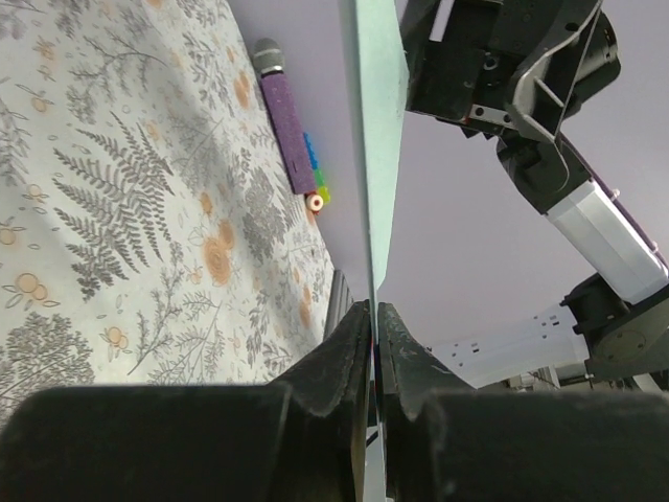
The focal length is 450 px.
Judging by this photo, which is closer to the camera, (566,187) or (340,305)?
(566,187)

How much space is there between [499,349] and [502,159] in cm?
25.3

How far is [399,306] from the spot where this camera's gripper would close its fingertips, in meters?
0.805

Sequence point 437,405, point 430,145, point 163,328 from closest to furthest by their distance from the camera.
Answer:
point 437,405 < point 163,328 < point 430,145

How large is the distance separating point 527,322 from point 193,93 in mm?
471

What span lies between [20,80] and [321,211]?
59.5cm

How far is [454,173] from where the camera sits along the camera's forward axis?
79.2 cm

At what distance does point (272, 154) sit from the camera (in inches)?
26.48

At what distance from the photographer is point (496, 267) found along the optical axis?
34.36 inches

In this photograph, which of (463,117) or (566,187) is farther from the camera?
(566,187)

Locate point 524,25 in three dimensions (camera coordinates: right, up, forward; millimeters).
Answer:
(124, 147, 282)

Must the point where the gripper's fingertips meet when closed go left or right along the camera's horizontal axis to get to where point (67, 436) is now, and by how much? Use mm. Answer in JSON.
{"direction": "left", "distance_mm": 32}

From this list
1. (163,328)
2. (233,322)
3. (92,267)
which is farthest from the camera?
(233,322)

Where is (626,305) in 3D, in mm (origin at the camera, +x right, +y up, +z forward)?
(331, -62, 475)

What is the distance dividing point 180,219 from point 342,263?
1.740ft

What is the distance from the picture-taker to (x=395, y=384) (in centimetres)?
7.8

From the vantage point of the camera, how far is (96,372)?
10.27 inches

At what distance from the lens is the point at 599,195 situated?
40.4cm

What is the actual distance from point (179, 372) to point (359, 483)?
0.952 ft

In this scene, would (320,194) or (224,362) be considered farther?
(320,194)

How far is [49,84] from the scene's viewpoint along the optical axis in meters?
0.288

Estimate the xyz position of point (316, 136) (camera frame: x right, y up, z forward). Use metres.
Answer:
(-0.029, 0.195, 0.775)

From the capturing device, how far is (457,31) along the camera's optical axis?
0.303 m

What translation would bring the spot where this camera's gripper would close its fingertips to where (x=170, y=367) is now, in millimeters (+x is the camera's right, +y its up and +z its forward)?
(-125, -61, 174)

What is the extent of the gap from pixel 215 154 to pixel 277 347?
21.8 centimetres

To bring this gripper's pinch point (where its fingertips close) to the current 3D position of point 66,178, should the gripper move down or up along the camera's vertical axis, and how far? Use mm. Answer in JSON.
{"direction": "up", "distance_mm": 63}

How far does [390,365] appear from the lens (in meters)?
0.089
